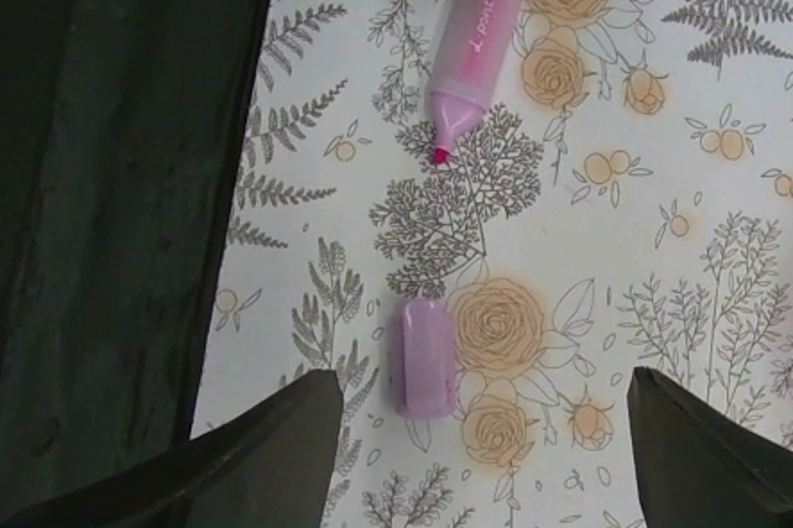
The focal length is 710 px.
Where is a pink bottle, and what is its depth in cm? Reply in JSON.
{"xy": [482, 20], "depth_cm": 27.3}
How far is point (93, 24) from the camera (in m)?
0.260
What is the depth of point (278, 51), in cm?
27.0
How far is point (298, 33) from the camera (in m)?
0.272
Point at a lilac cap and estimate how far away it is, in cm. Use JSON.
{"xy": [426, 324], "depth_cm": 25.9}
